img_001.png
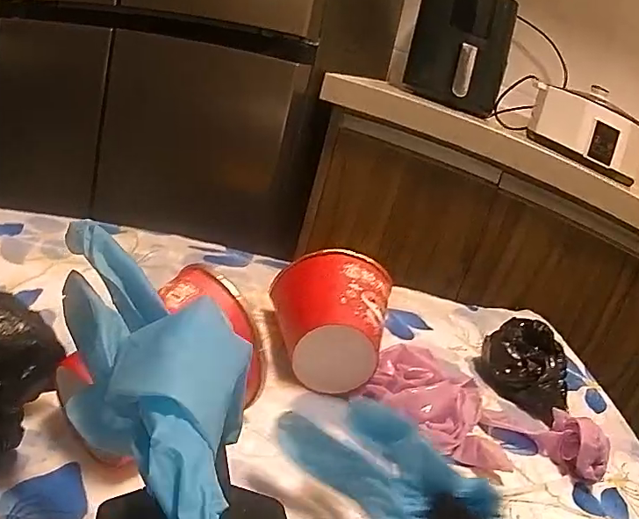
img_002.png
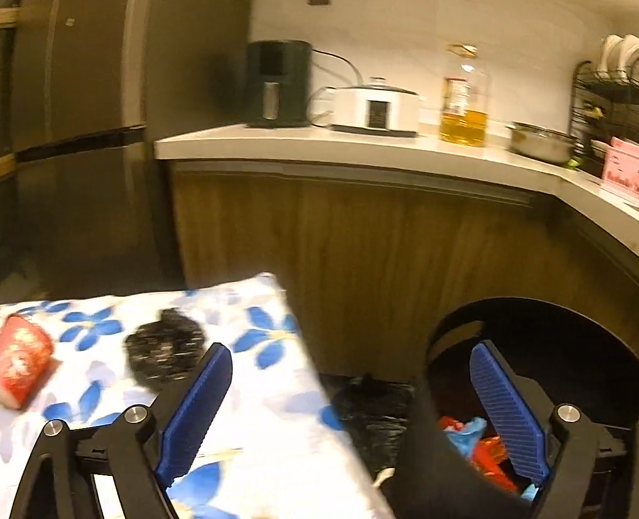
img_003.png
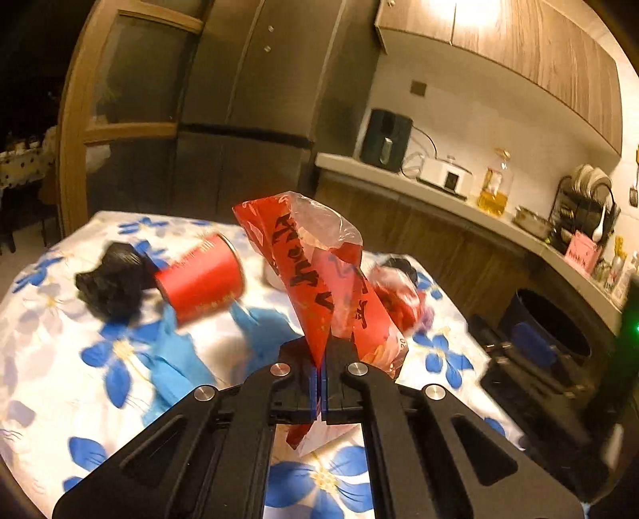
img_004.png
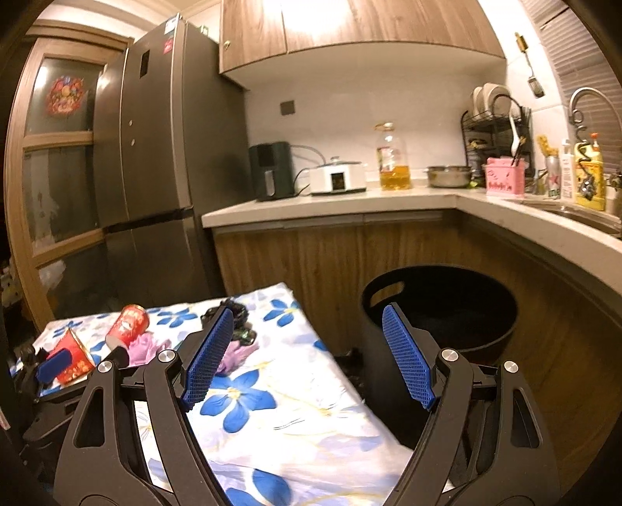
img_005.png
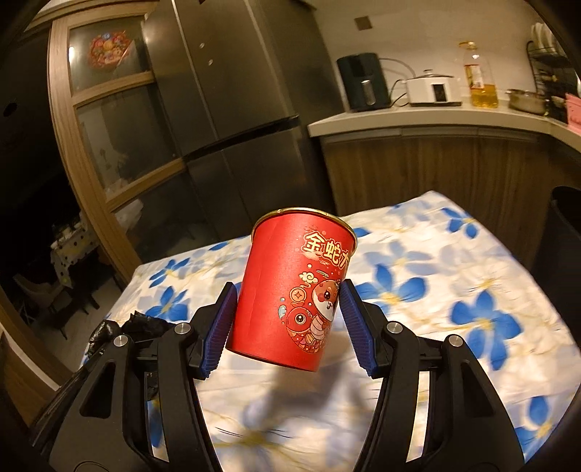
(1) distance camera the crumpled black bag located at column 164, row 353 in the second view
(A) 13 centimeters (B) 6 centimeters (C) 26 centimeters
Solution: C
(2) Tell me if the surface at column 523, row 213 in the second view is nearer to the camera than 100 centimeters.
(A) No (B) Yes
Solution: B
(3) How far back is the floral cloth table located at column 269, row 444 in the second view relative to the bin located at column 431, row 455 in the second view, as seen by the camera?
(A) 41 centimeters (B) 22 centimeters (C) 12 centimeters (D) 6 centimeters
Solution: D
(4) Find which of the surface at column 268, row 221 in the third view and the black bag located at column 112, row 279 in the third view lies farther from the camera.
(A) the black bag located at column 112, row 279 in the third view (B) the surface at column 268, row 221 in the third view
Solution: A
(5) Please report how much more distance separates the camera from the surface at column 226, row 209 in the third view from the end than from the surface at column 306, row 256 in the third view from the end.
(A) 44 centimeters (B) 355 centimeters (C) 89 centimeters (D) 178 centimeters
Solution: C
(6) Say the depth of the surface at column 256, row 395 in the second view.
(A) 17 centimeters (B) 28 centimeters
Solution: B
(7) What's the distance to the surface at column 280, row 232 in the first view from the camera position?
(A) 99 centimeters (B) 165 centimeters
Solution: A
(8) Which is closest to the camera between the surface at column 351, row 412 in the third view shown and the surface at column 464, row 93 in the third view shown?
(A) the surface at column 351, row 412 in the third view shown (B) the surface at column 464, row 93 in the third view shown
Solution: A
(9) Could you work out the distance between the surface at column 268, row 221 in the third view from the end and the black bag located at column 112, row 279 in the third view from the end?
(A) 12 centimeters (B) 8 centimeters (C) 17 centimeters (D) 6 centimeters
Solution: C
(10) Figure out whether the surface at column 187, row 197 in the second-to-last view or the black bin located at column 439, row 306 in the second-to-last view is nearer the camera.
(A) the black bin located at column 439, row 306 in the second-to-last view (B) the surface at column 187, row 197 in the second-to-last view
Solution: A
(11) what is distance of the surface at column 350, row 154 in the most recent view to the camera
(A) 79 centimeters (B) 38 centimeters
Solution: A
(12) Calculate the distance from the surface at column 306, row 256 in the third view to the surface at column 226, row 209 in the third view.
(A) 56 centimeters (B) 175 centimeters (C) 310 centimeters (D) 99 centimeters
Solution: D
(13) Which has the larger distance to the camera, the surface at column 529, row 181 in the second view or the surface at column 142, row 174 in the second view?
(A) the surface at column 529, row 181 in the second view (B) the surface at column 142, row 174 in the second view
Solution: B
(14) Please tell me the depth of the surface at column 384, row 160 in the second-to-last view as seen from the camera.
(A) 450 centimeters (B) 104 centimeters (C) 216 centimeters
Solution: B
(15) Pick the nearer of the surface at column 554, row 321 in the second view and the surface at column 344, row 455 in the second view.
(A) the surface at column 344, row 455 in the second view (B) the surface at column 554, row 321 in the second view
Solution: A
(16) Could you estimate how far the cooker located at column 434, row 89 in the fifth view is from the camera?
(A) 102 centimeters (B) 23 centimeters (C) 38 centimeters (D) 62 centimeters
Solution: D
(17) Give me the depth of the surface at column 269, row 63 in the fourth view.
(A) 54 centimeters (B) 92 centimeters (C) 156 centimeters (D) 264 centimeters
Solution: B
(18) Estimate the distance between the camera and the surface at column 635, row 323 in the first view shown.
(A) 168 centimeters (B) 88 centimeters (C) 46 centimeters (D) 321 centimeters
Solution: B
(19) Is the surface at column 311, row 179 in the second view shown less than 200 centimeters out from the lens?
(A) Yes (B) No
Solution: A
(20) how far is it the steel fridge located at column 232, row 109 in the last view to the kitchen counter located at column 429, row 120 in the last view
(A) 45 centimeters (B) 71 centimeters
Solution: B
